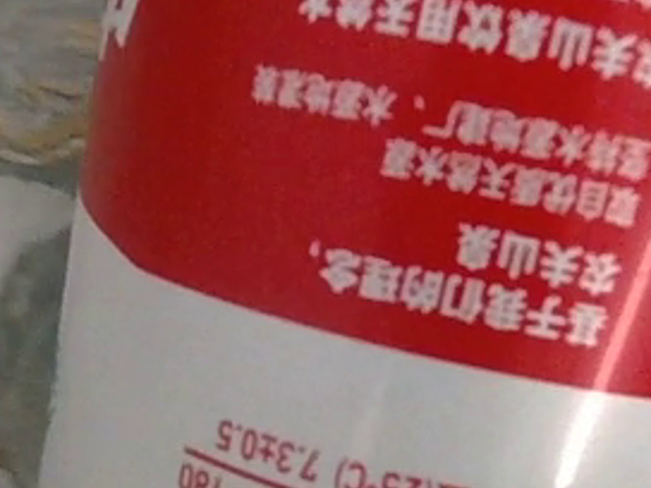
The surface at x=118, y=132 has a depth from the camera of 6.1 centimeters.
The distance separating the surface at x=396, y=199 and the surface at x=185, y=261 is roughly 1.4 centimeters.
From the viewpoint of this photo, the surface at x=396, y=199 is 5.0 centimeters away.
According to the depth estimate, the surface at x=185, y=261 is 5.6 centimeters from the camera.
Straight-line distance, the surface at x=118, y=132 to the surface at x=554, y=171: 2.8 centimeters.
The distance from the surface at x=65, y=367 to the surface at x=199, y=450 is 1.6 centimeters.
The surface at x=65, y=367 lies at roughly 6.6 centimeters from the camera.
